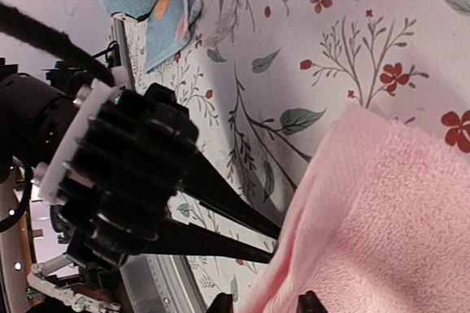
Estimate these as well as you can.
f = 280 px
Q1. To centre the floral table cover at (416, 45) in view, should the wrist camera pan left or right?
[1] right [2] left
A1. 1

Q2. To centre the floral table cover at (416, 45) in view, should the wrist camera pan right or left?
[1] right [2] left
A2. 1

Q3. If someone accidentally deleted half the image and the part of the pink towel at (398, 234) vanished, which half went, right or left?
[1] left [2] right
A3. 2

